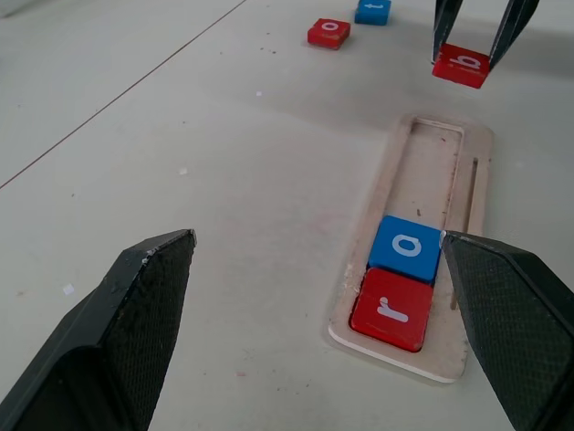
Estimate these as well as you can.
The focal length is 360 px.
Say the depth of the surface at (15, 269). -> The depth is 195 millimeters.
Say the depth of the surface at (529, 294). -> The depth is 68 millimeters.
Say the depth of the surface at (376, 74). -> The depth is 294 millimeters.
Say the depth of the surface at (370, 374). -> The depth is 158 millimeters.
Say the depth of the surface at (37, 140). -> The depth is 256 millimeters.
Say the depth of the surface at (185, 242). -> The depth is 99 millimeters.
